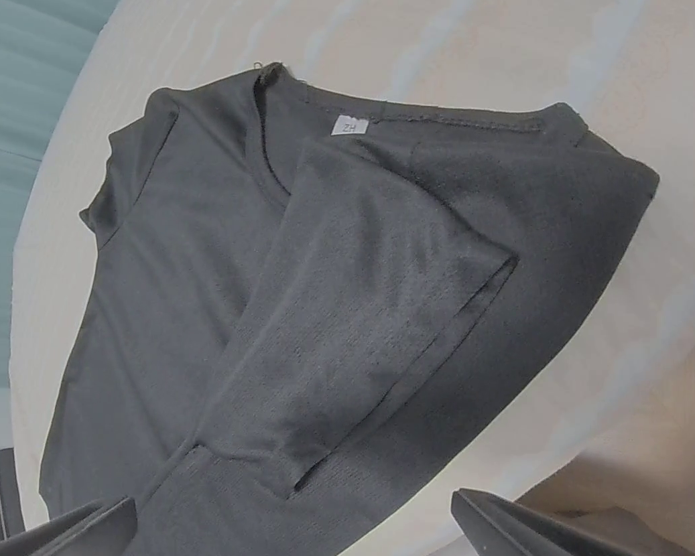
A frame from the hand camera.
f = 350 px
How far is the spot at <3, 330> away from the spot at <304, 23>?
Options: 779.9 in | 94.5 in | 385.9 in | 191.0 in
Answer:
94.5 in
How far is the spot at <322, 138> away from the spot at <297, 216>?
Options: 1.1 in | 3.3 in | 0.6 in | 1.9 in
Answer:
1.9 in
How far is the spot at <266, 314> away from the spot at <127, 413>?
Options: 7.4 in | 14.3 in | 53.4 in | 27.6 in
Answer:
7.4 in
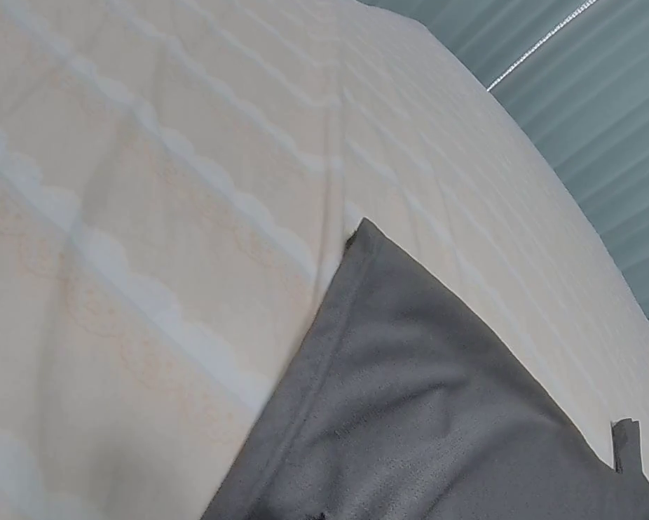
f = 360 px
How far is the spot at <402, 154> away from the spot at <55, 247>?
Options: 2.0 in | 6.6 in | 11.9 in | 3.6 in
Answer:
11.9 in
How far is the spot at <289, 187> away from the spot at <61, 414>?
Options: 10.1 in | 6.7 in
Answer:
6.7 in
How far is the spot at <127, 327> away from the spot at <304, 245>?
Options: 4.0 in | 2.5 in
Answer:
4.0 in
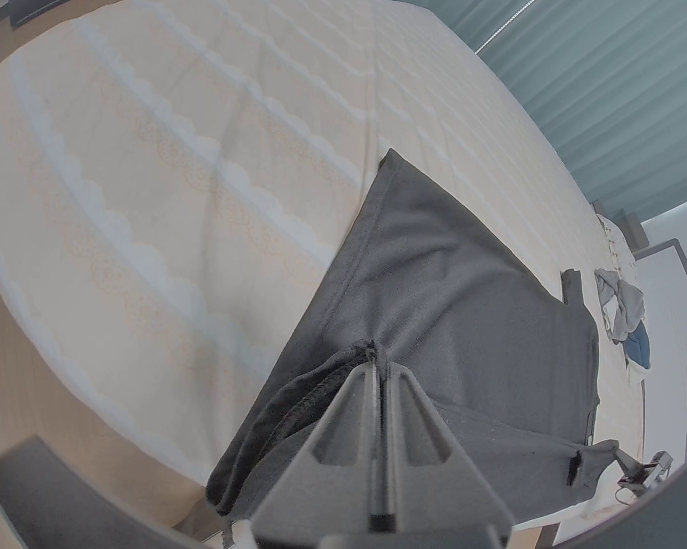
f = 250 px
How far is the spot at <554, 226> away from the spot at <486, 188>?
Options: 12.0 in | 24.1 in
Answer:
12.0 in
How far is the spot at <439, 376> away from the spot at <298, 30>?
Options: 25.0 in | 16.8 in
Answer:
16.8 in
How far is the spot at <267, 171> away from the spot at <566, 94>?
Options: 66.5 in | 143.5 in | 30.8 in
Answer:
66.5 in
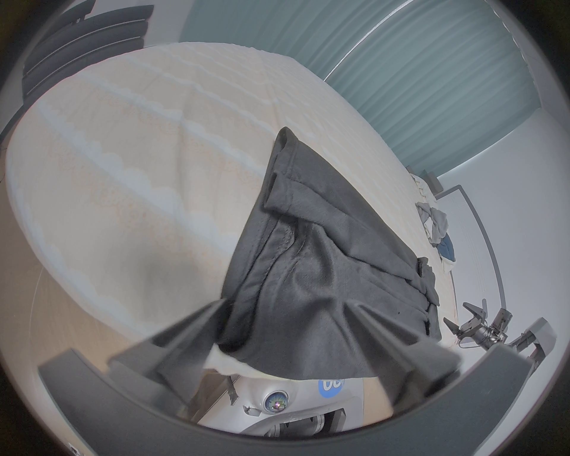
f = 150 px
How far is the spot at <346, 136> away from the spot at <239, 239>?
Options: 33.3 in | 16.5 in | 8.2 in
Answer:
16.5 in
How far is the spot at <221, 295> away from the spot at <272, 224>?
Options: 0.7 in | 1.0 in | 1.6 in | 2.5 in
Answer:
2.5 in
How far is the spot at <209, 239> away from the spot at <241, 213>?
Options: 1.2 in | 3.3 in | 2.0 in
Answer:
1.2 in
